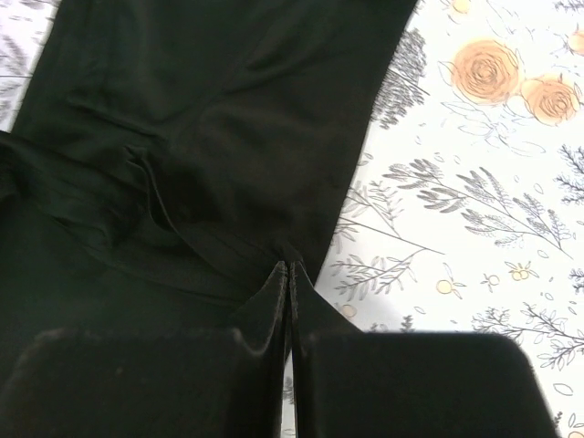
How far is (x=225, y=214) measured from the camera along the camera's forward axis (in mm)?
205

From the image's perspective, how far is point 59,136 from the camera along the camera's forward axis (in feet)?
0.72

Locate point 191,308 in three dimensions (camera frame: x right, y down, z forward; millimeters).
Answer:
(-60, 51, 213)

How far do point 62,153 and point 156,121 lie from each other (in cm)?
6.3

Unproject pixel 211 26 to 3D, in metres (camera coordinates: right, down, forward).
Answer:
(-0.049, -0.119, 0.215)

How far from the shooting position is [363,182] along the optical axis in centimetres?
20.9

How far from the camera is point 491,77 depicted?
0.21 metres

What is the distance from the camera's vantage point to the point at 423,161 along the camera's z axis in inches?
8.15

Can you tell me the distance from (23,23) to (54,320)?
0.637ft

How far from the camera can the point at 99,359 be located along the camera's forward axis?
33 mm

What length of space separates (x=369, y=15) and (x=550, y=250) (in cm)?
16.9

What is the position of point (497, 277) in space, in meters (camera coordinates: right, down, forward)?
(0.116, 0.031, 0.200)

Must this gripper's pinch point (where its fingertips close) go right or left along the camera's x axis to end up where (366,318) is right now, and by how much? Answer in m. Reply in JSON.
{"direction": "right", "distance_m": 0.044}

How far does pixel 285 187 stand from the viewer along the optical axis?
0.20m

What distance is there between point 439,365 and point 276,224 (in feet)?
0.57

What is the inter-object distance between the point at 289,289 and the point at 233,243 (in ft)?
0.31

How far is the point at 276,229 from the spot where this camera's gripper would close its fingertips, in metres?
0.06

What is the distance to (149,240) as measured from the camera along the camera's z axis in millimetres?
212

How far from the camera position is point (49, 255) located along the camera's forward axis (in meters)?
0.22

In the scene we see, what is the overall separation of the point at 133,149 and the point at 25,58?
0.349ft

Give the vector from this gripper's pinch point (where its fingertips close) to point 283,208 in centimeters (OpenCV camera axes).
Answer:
(-0.4, -2.7, 5.4)

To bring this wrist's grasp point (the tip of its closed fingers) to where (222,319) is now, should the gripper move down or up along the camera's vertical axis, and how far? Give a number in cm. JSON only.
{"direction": "down", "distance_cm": 3.8}
